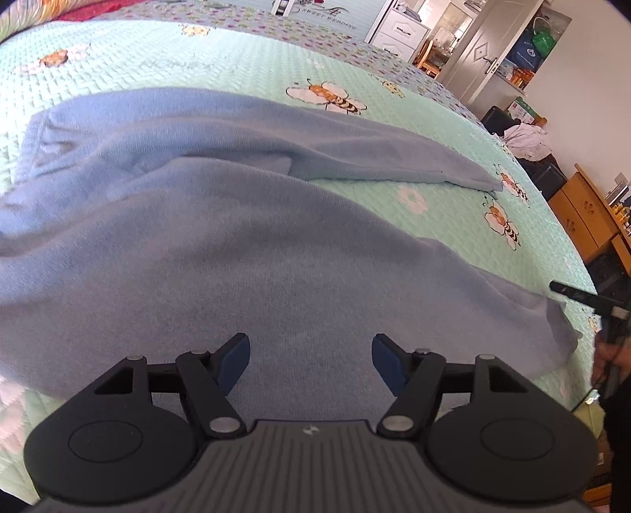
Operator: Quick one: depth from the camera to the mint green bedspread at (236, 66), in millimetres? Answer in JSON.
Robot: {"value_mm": 429}
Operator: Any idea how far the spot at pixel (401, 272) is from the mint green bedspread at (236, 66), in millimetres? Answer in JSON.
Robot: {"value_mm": 461}
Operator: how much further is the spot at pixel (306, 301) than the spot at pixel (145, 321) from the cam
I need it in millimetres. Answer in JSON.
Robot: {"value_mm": 50}
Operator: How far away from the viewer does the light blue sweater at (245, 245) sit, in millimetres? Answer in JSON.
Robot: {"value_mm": 203}
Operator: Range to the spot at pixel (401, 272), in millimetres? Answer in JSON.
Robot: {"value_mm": 252}
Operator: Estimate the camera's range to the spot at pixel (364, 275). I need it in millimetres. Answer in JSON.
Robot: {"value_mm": 233}
